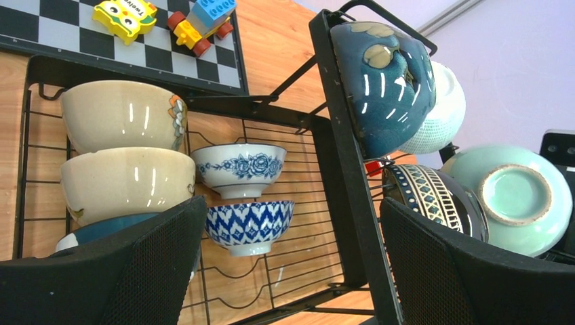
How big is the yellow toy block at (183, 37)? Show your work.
Actual size ~ 3.3 cm
Opposite edges: (177, 44), (193, 28)
Apparent size = sqrt((193 - 177)**2 + (44 - 28)**2) = 23 px
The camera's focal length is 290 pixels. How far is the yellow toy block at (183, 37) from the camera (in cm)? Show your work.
Distance from the camera = focal length * actual size / apparent size = 290 * 3.3 / 23 = 41.6 cm
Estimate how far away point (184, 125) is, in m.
0.308
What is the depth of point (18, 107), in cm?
29.9
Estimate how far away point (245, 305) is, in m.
0.372
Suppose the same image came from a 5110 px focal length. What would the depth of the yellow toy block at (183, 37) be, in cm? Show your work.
Distance from the camera = focal length * actual size / apparent size = 5110 * 3.3 / 23 = 733.2 cm
